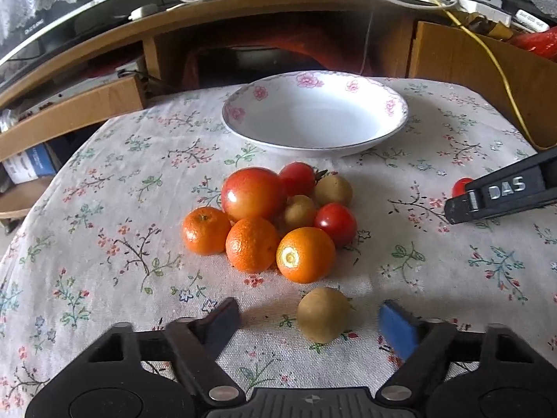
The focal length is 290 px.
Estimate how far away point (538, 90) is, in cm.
37.4
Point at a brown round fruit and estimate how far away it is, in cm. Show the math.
Location: (322, 319)
Opposite edges: (303, 335), (343, 294)
Span in pixels = √((343 - 303)² + (335 - 294)²) = 57 px
Physical span ≈ 2.9 cm
Distance = focal length × physical span / span in pixels = 290 × 2.9 / 57 = 14.8 cm
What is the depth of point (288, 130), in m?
0.27
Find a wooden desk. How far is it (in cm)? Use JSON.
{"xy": [117, 41], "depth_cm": 27.0}
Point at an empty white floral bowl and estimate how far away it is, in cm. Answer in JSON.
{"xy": [234, 112], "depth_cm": 26.5}
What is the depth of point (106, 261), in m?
0.18
